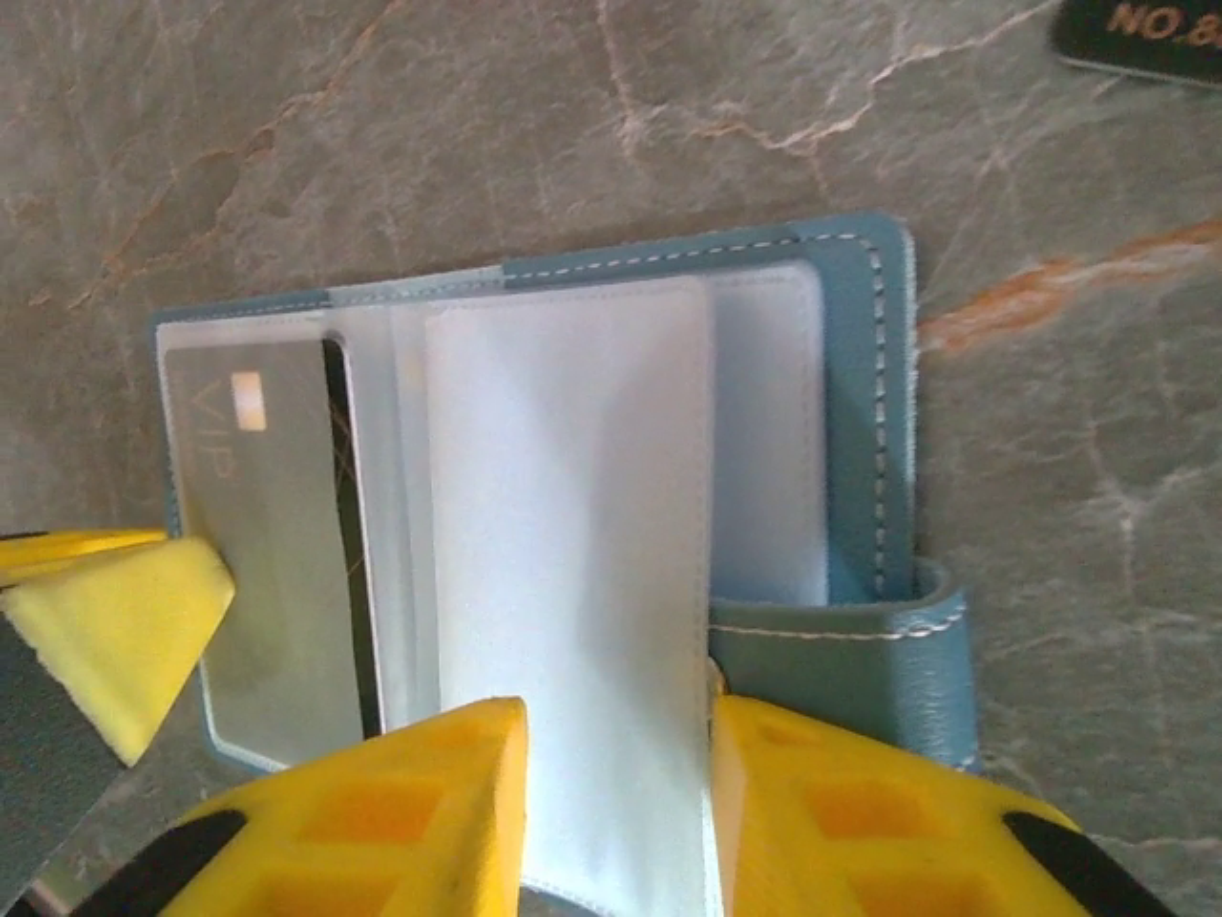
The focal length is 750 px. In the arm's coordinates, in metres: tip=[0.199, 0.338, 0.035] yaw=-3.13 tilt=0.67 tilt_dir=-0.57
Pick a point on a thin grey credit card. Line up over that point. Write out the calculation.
Thin grey credit card: pixel (1148, 39)
Where the gripper would land: (661, 705)
Error right in the image ~ 0.050 m
Error up in the image ~ 0.078 m
Image right, in the arm's axes = (cos(yaw), sin(yaw)) = (cos(-3.13), sin(-3.13)) = (-1.000, -0.012)
Image up, in the arm's axes = (-sin(yaw), cos(yaw)) = (0.012, -1.000)
Move = error right * image right + error up * image up = 0.050 * (-1.000, -0.012) + 0.078 * (0.012, -1.000) = (-0.049, -0.079) m
Target = tip + move = (0.199, 0.338) + (-0.049, -0.079) = (0.150, 0.259) m
Distance to move = sqrt((-0.049)**2 + (-0.079)**2) = 0.093 m
Lined up to begin with (within 0.02 m)? 0.093 >= 0.02, so no
